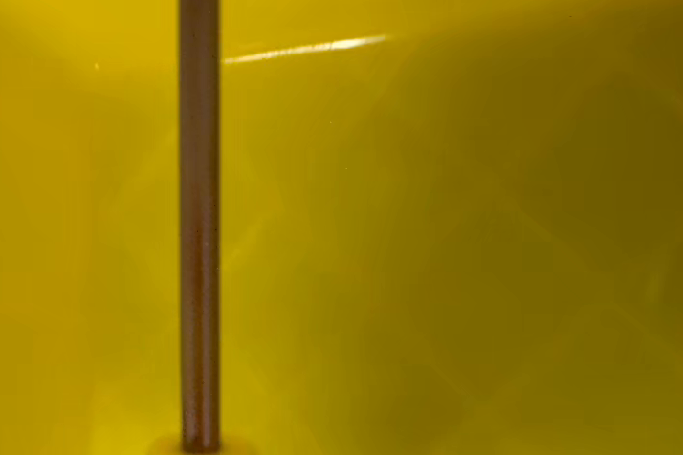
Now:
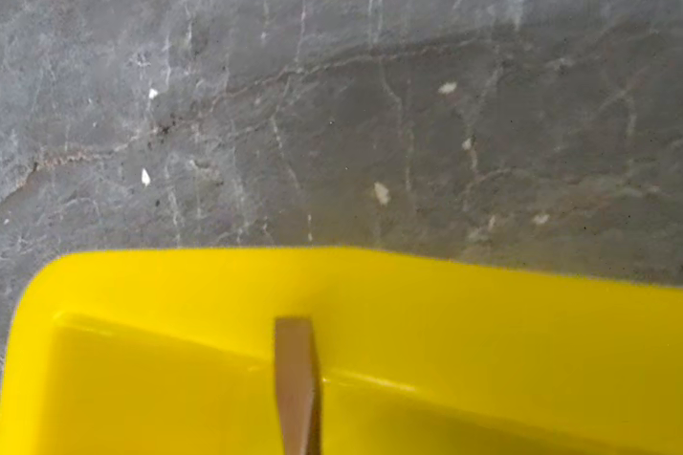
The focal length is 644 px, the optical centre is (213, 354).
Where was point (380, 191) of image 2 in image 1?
out of view
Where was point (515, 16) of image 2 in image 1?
out of view
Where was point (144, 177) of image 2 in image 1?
out of view
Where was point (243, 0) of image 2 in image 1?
out of view
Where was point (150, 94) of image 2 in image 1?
out of view
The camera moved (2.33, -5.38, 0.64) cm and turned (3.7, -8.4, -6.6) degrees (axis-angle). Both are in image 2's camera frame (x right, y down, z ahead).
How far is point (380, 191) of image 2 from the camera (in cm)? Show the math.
Match in image 1: out of view, so can't triangulate
Estimated depth ≈ 15.4 cm
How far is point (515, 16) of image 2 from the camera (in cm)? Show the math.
Match in image 1: out of view, so can't triangulate
Estimated depth ≈ 14.3 cm
